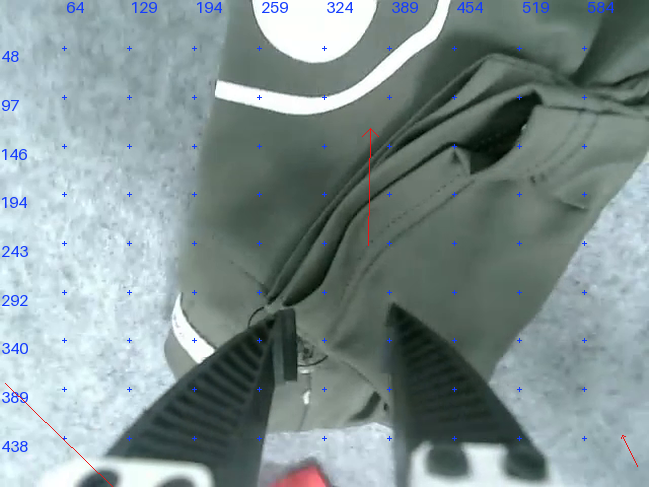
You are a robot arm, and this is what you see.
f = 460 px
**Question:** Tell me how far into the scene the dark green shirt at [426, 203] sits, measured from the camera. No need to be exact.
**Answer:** 6 inches

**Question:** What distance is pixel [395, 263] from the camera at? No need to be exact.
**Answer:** 7 inches

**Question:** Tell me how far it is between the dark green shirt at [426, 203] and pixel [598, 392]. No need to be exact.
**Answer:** 4 inches

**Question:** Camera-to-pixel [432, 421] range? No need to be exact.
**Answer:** 3 inches

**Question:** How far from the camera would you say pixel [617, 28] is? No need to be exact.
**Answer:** 6 inches

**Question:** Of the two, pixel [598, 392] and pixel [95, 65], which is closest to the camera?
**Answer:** Pixel [95, 65]

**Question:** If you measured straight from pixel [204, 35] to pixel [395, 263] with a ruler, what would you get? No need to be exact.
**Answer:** 4 inches

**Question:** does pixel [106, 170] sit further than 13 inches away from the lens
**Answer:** No

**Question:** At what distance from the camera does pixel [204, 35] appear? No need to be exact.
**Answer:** 6 inches

